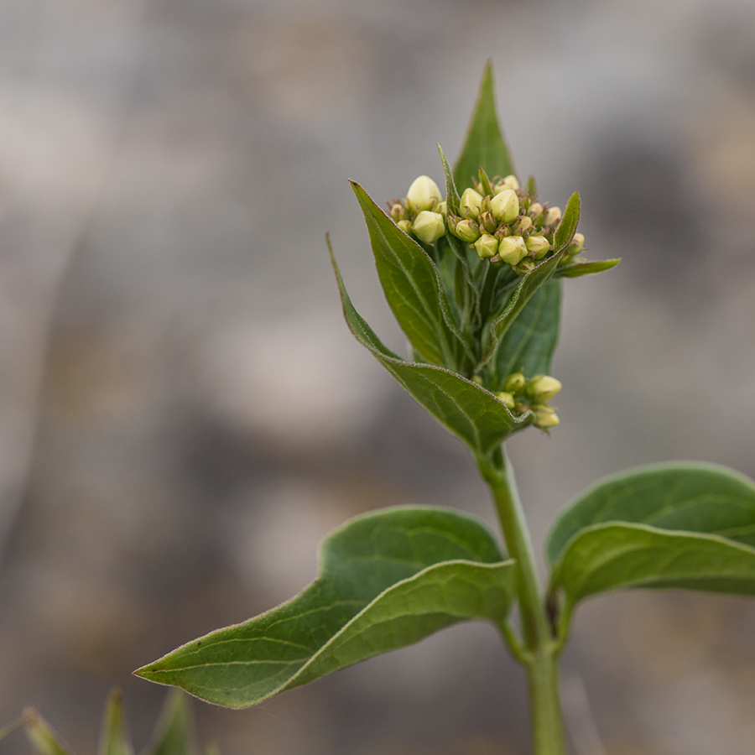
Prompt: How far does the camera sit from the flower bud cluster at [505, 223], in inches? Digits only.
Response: 5.8

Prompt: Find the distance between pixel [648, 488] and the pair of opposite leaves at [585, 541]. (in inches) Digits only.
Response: 0.9

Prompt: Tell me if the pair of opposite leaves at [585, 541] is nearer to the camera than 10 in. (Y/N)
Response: Y

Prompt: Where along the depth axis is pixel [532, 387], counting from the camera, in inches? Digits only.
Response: 6.3

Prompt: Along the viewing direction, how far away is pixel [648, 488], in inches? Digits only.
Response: 7.1

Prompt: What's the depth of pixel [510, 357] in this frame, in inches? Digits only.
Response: 6.8

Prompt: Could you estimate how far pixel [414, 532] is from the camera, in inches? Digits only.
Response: 6.6

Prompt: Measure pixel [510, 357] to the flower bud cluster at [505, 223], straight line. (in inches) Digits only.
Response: 1.2

